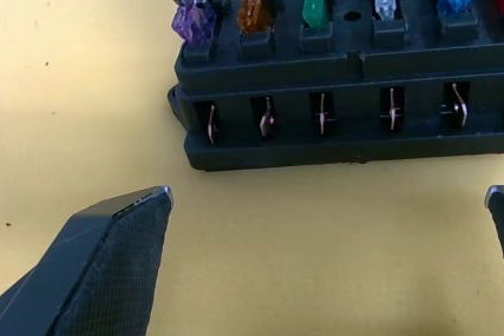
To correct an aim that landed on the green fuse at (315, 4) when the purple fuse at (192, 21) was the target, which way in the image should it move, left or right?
Left

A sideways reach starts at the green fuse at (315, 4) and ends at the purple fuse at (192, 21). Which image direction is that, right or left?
Left

